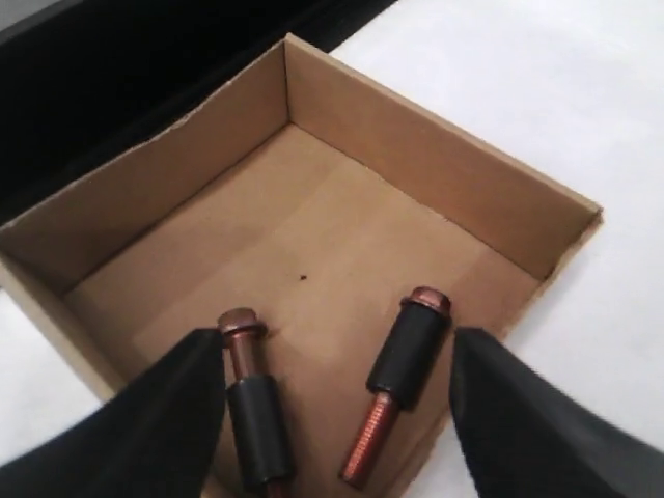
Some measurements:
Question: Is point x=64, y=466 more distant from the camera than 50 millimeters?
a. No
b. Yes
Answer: b

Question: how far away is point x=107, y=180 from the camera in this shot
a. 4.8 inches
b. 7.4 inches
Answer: b

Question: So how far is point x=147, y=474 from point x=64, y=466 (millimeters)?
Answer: 13 millimeters

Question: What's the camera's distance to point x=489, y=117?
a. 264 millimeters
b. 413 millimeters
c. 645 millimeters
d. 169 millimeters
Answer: a

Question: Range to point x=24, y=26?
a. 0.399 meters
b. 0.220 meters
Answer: b

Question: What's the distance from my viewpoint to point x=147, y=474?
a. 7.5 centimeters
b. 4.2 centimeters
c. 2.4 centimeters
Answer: a

